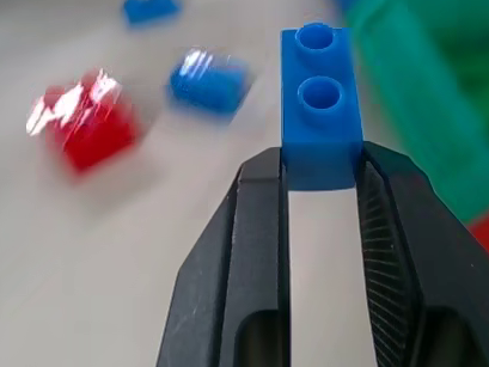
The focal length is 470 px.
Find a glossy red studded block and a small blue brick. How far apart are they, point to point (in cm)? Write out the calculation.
Glossy red studded block: pixel (86, 117), depth ~ 19.1 cm
Small blue brick: pixel (321, 104), depth ~ 10.0 cm
Difference in the image plane ~ 9.0 cm
Depth difference = 19.1 - 10.0 = 9.1 cm
Total distance = sqrt(difference in the image plane**2 + depth difference**2) = sqrt(9.0**2 + 9.1**2) = 12.8 cm
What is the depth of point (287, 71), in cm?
10.3
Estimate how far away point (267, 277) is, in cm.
6.1
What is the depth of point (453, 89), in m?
0.17
